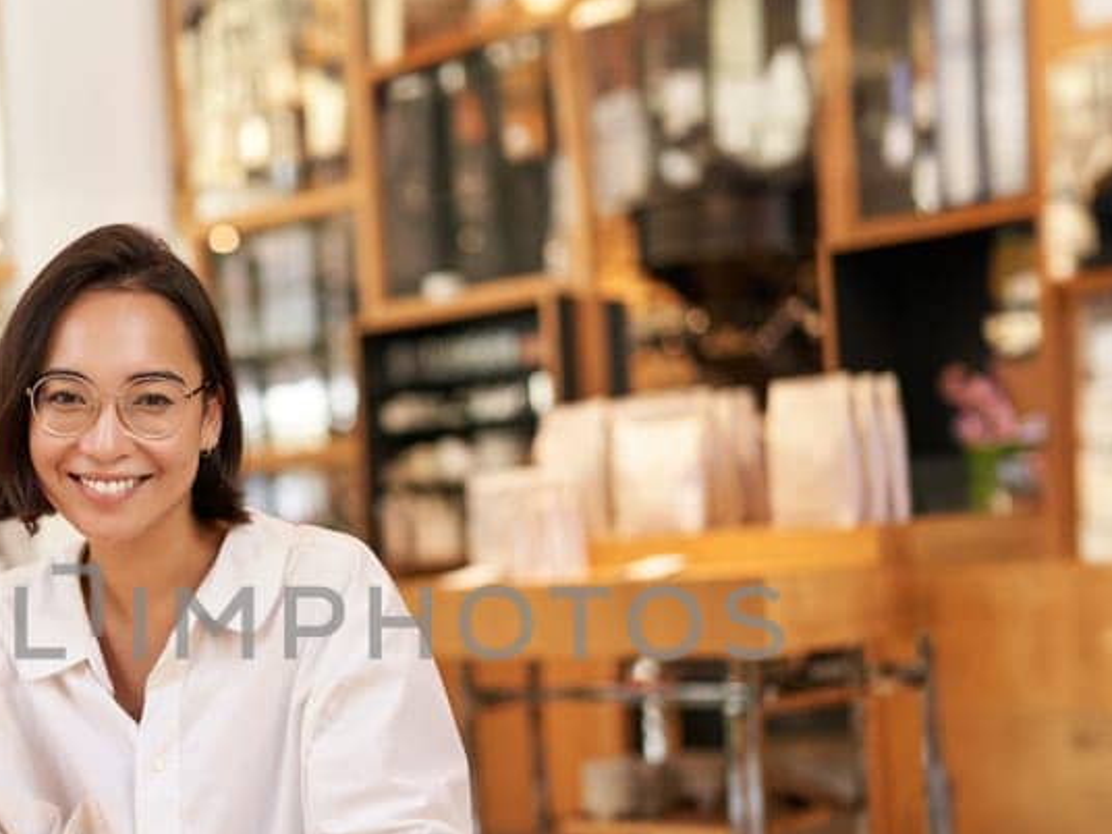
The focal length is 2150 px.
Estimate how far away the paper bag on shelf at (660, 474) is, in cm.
410.9
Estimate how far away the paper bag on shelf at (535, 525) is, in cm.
407.4
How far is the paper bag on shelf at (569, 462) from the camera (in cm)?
423.8
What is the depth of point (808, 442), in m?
3.934
